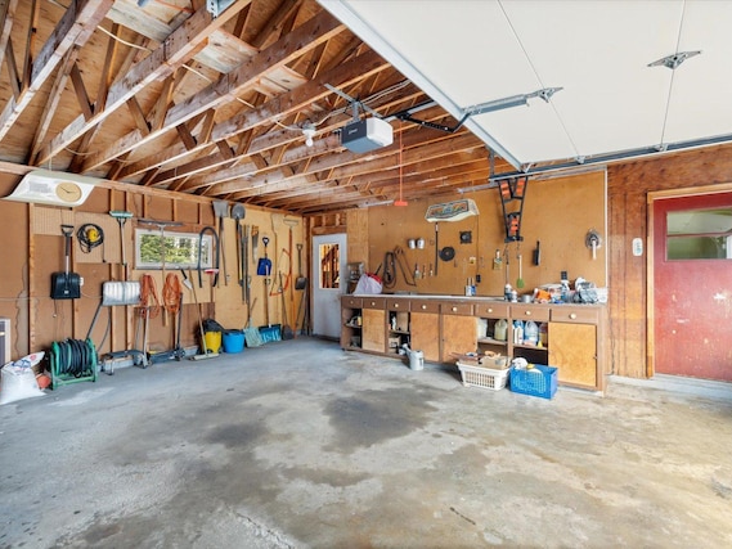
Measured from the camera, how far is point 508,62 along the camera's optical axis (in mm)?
2010

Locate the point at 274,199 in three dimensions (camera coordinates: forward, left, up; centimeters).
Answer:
(694, 173, 142)

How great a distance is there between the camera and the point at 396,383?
4.44m

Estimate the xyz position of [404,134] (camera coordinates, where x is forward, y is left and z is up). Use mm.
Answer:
(3959, -434, 1549)

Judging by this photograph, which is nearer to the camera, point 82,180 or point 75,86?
point 75,86

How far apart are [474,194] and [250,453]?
460 cm

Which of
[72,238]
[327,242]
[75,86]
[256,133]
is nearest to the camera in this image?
[75,86]

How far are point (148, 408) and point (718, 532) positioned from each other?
448 cm

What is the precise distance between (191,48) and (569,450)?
151 inches

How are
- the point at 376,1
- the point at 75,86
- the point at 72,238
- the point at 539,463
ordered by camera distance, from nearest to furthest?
the point at 376,1 → the point at 539,463 → the point at 75,86 → the point at 72,238

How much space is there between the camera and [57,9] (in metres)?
2.86

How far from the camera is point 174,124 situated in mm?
3351

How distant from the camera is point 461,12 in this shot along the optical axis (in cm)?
163

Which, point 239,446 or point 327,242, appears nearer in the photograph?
point 239,446

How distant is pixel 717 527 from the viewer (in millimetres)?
1844

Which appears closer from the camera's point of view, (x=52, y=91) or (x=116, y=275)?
(x=52, y=91)

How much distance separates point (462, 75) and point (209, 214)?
18.4 ft

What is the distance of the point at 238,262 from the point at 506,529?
6199mm

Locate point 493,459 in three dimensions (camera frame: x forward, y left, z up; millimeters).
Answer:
(2582, -931, -1347)

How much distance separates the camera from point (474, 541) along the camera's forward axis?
5.92 ft

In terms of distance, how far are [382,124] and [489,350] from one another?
356 centimetres

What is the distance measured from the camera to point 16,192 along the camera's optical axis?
4366 millimetres

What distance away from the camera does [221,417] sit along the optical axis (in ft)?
11.4
